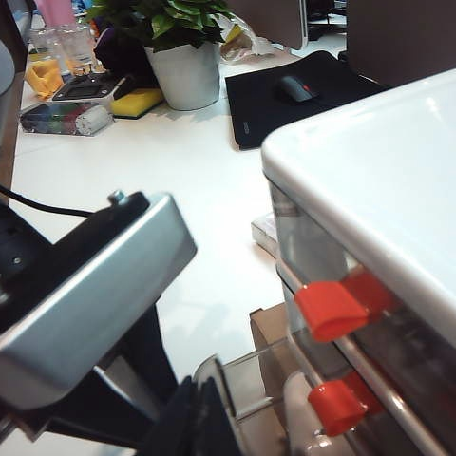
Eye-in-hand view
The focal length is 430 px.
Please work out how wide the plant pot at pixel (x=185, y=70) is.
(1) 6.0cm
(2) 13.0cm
2
